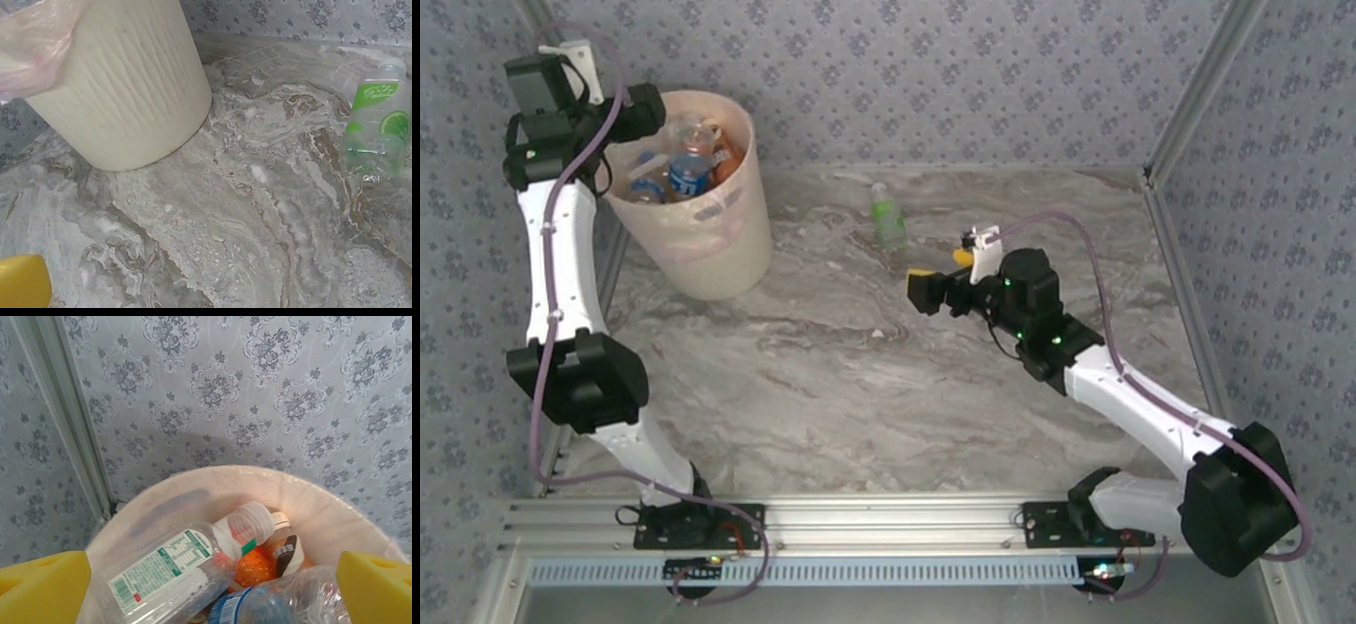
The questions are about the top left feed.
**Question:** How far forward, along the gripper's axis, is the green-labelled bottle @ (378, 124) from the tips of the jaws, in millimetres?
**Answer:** The green-labelled bottle @ (378, 124) lies ahead of the gripper tips, along the gripper axis, by 245 mm.

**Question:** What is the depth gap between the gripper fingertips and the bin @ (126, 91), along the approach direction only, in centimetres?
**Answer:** The forward offset of the bin @ (126, 91) from the gripper's fingertips along the approach axis is 32.9 cm.

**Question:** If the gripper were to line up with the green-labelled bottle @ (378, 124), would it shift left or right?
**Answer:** Relative to the end effector, the green-labelled bottle @ (378, 124) falls on the right.

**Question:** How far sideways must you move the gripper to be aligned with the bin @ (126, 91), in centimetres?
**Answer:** The sideways correction needed to align the end effector with the bin @ (126, 91) is 11.4 cm to the left.

